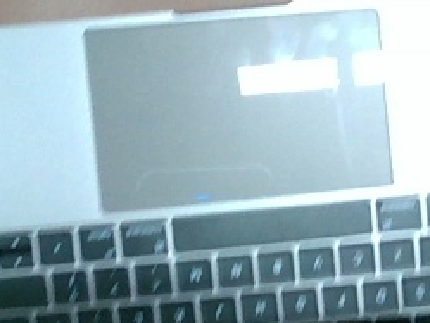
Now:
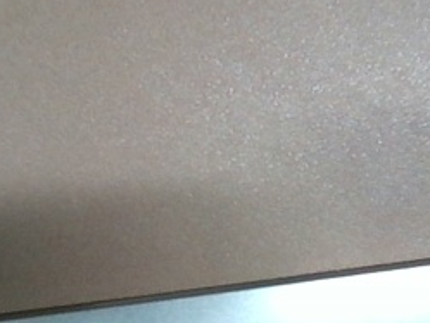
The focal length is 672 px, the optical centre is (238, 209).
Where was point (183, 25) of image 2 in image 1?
out of view
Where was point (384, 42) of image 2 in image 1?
out of view
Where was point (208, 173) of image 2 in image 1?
out of view
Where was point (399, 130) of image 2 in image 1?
out of view
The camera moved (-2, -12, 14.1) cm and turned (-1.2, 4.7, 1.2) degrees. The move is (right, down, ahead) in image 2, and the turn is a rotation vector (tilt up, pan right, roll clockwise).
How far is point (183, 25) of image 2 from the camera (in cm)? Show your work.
In image 1: out of view, so can't triangulate
Estimated depth ≈ 16.2 cm
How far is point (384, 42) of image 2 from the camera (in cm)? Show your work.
In image 1: out of view, so can't triangulate
Estimated depth ≈ 16.8 cm
